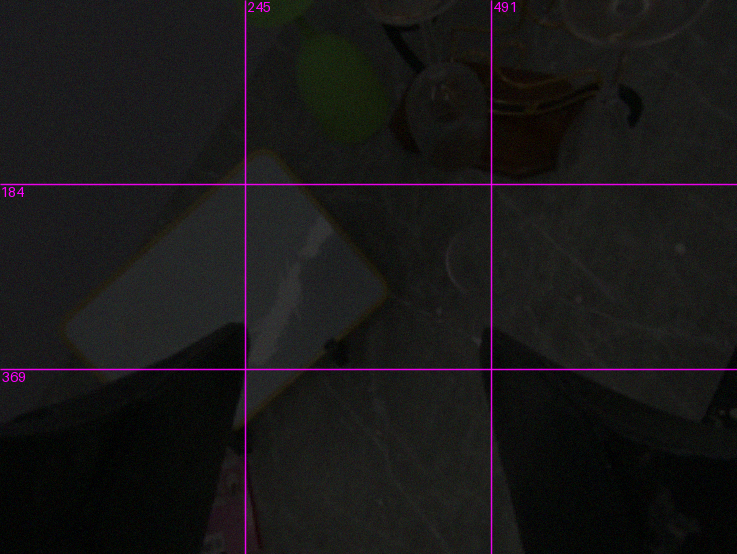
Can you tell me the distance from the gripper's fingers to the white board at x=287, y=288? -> 34.8 cm
